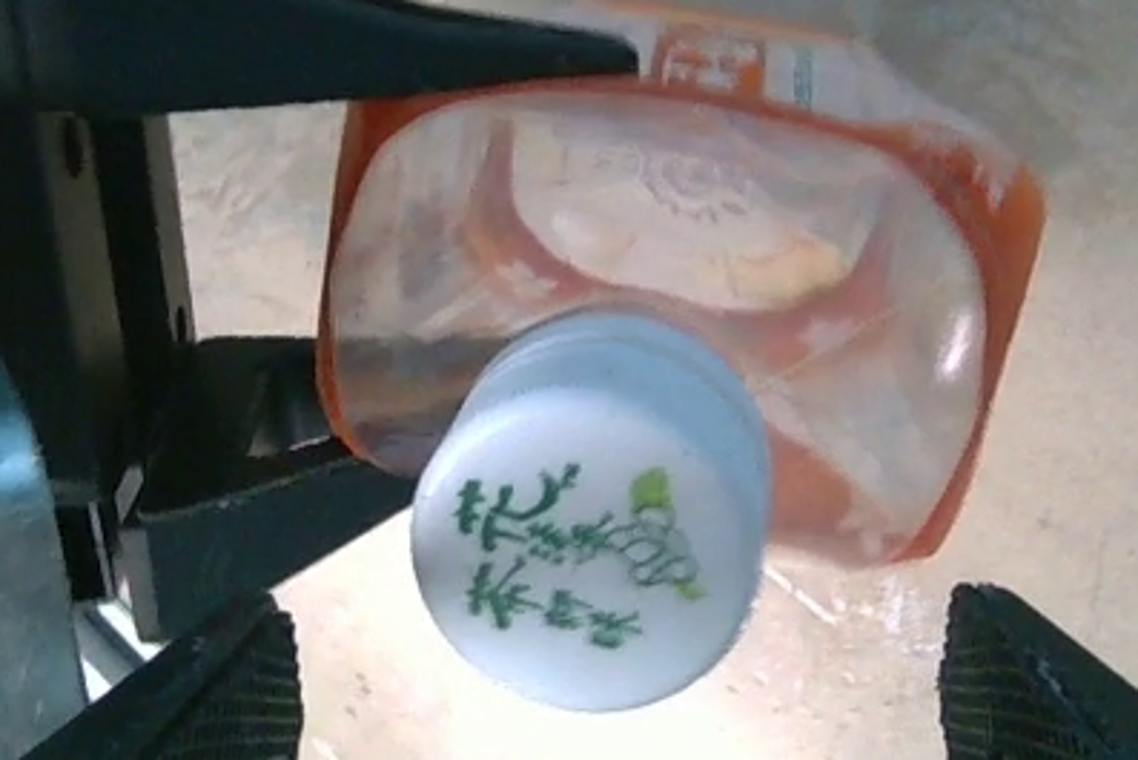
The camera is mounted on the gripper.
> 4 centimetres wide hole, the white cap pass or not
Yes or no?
yes
